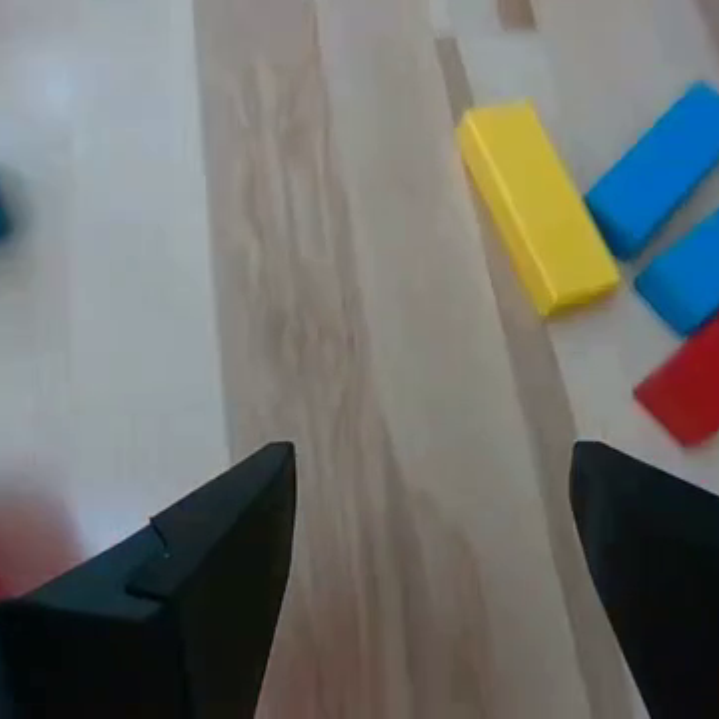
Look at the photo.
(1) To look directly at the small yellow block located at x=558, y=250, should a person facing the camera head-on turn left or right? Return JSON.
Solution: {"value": "left"}
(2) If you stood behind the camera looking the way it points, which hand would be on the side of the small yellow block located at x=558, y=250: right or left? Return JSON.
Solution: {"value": "right"}
